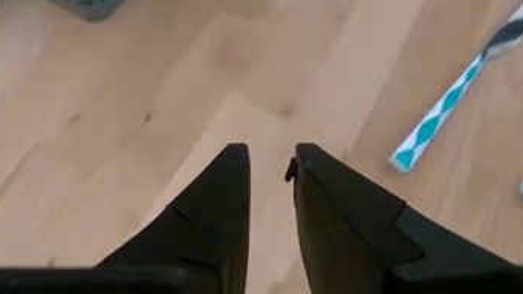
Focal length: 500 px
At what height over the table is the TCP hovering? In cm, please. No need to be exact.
around 21cm
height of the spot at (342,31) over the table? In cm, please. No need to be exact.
around 0cm
